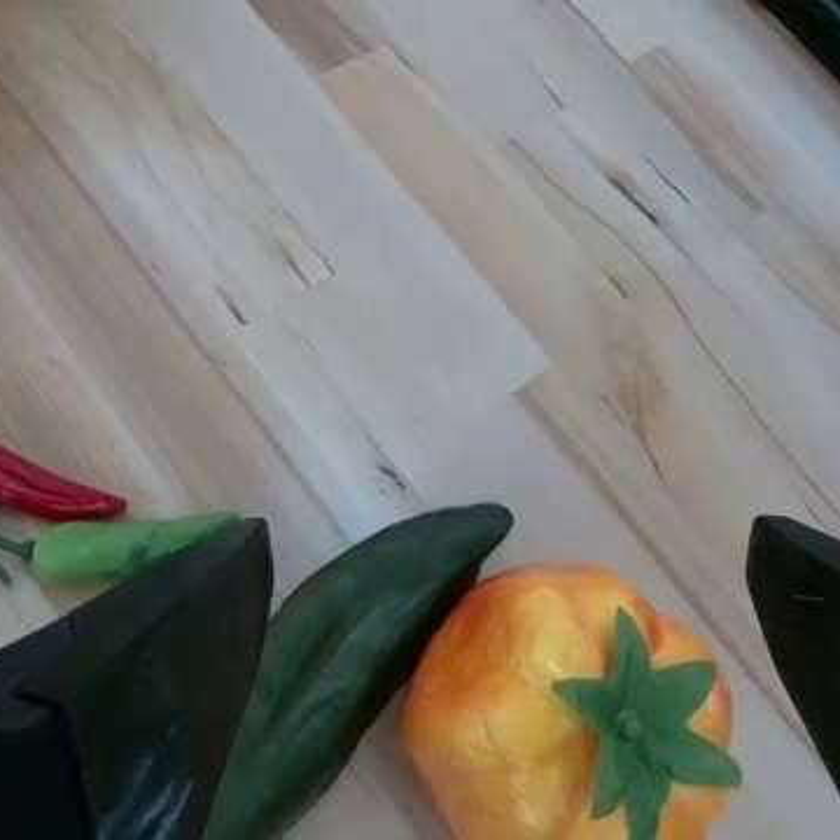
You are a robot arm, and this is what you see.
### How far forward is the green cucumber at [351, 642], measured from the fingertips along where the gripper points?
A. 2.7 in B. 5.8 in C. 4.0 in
A

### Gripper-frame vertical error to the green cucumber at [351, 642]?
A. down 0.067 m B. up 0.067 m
A

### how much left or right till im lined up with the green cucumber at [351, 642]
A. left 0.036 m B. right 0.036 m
A

